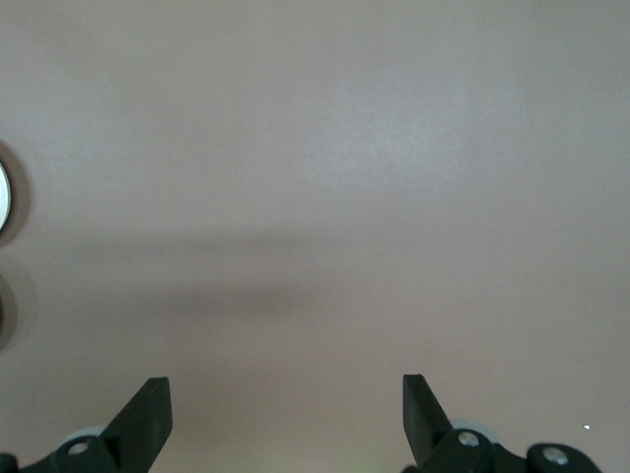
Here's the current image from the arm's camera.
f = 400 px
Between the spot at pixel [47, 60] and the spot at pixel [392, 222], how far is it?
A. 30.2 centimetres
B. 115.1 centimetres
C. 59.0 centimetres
C
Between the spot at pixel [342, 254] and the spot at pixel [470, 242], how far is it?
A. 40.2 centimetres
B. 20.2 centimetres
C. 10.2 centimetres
B
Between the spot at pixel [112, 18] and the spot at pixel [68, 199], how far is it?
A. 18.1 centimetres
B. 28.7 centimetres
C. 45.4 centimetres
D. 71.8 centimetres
B
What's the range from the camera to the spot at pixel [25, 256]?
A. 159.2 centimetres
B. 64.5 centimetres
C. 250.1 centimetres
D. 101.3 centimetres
B
